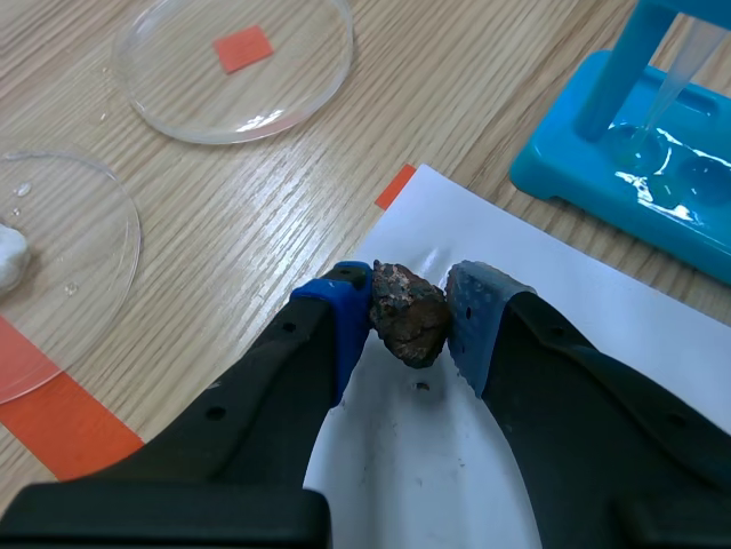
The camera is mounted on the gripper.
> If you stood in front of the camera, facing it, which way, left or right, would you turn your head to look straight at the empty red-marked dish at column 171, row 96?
right
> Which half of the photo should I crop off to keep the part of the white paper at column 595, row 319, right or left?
left
